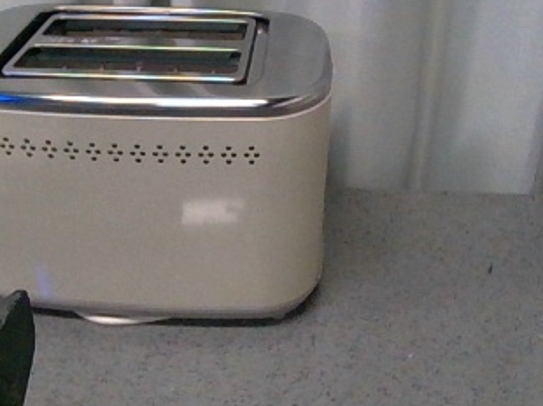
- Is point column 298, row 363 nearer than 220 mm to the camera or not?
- no
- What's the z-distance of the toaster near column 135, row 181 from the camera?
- 420 mm
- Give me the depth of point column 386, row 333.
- 494 mm
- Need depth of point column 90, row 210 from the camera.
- 436 mm
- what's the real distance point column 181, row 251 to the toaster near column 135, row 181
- 59 mm
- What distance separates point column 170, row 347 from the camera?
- 482 mm
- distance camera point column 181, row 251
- 451 mm
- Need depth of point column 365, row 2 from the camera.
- 557 mm
